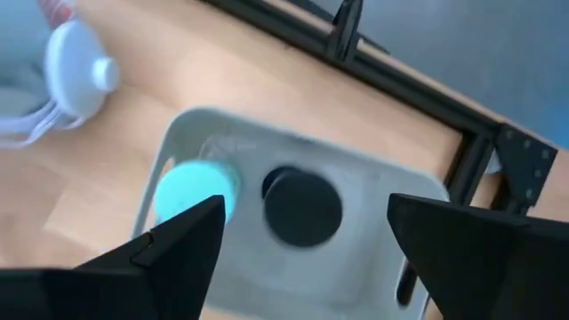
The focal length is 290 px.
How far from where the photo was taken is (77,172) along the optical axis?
0.249m

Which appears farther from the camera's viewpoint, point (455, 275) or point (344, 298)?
point (344, 298)

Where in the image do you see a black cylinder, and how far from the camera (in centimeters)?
[302, 206], 16.7 centimeters

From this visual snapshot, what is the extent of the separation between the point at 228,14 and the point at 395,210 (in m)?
0.236

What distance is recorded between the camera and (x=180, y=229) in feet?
0.248

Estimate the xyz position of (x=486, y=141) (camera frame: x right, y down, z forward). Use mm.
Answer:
(188, -16, 266)

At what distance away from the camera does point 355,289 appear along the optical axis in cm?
26.9

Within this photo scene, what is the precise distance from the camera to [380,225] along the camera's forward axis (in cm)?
26.8

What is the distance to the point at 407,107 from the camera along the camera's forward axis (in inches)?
11.00

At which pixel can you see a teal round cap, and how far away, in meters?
[194, 193], 0.159 meters

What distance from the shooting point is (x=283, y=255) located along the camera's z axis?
0.264 metres

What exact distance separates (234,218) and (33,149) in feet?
0.597

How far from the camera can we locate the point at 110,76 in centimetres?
21.6

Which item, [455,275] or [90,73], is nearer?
[455,275]

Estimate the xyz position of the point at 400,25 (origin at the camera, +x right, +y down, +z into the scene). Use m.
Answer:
(0.124, -0.142, 0.305)

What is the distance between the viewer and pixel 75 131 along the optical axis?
24.9cm

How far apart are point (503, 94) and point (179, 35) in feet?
1.080

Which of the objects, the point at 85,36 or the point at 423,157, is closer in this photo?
the point at 85,36

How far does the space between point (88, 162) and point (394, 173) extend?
26.1cm
